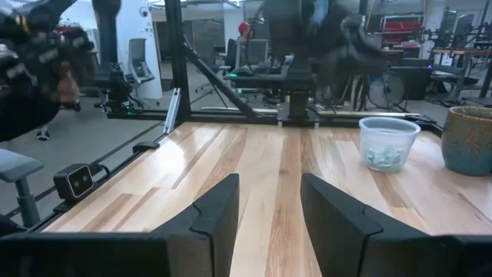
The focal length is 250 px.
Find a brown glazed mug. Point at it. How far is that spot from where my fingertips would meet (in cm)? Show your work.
Where the fingertips would meet: pixel (270, 182), depth ≈ 10.9 cm
Brown glazed mug: pixel (467, 133), depth ≈ 44.5 cm
Ahead = object depth - fingertip depth = 44.5 - 10.9 = 33.6 cm
Right of the fingertips ≈ 38.7 cm
Down from the fingertips ≈ -2.9 cm
Straight-line distance = sqrt(ahead^2 + right^2 + down^2) = sqrt(33.6^2 + 38.7^2 + (-2.9)^2) = 51.3 cm
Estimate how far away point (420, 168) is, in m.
0.500
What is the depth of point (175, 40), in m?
0.723
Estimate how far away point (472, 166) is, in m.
0.457
